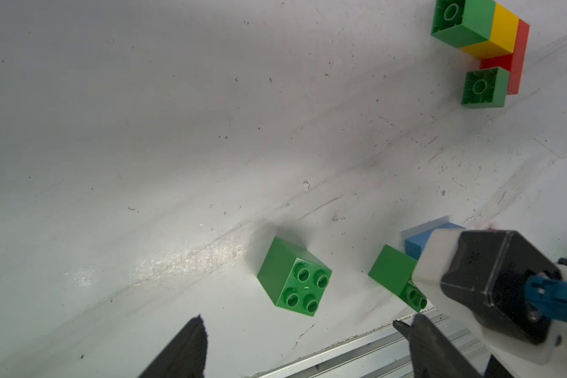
1. Between the green base cube @ 294,276 and the blue brick @ 415,238, which would max() with key set to pixel x return, the blue brick @ 415,238 or the green base cube @ 294,276?
The blue brick
2. If a depth cutoff kept only the closer of the green base cube @ 294,276 and the blue brick @ 415,238, would the green base cube @ 294,276 be kept?
Yes
3. If this photo were rotated 90 degrees counterclockwise, would the blue brick @ 415,238 end up nearer the top or bottom?
Top
4. If a grayscale depth render shows close things white and distant things black, which would be blacker, the green base cube @ 294,276 or the blue brick @ 415,238?
The blue brick
5. Would shifting the green base cube @ 294,276 a little to the left in the picture bring it closer to the yellow cube @ 499,46 there?
No
